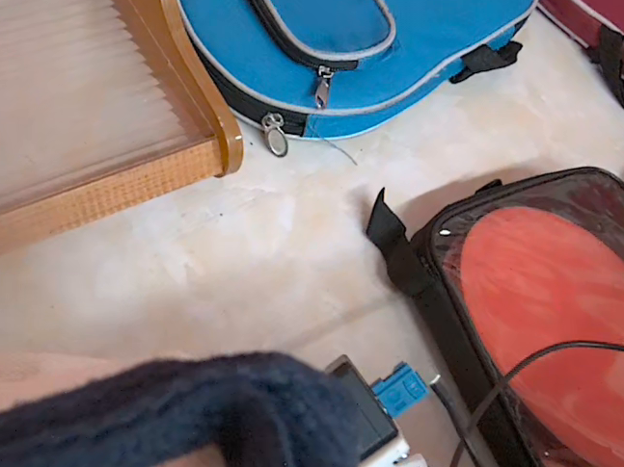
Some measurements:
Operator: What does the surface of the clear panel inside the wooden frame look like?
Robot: It is see-through with a wavy, ridged pattern along part of it.
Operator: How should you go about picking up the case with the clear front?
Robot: Move the dark cable off it first, then grip it gently by its black edge so you don't snag the cable.
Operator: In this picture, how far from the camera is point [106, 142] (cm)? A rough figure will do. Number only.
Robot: 38
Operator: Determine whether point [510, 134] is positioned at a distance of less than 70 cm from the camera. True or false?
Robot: true
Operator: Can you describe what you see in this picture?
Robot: A blue zipped case, a black-edged case with a clear front showing a red rounded shape, a wooden-framed item and a dark cable lie on a pale, marbled surface, with dark fabric and a blue connector near the bottom.
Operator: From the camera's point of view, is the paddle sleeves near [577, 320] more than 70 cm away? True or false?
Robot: false
